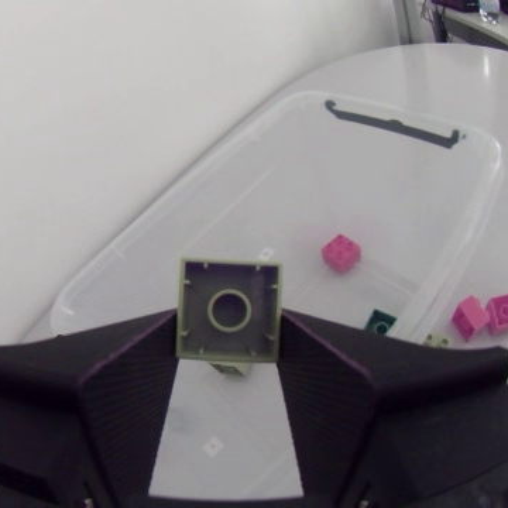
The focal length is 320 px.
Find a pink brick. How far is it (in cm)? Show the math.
Location: (342, 251)
Endpoints: (329, 267), (354, 242)
Apparent span = sqrt((354 - 329)^2 + (267 - 242)^2) = 35 px
Physical span: about 3.8 cm
Distance from the camera = focal length * physical span / apparent span = 320 * 3.8 / 35 = 34.7 cm
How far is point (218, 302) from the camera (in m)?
0.097
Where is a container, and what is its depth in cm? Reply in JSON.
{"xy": [409, 129], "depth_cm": 20.5}
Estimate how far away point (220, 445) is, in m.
0.255
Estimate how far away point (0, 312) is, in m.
0.430
